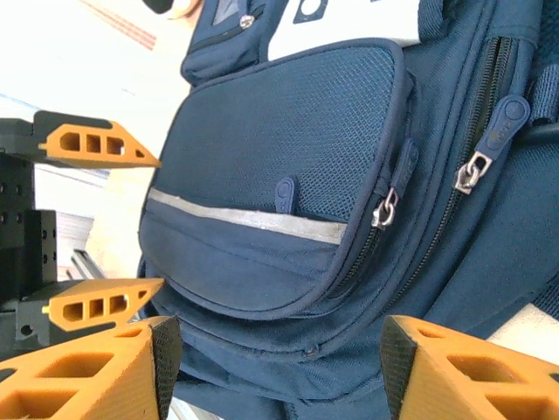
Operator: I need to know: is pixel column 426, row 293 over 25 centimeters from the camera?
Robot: no
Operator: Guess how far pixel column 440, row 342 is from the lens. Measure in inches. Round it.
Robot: 3 inches
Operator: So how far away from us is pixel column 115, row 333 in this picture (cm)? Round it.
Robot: 8 centimeters
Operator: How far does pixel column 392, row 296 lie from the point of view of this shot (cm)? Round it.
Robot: 18 centimeters
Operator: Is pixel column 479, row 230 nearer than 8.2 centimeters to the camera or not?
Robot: no
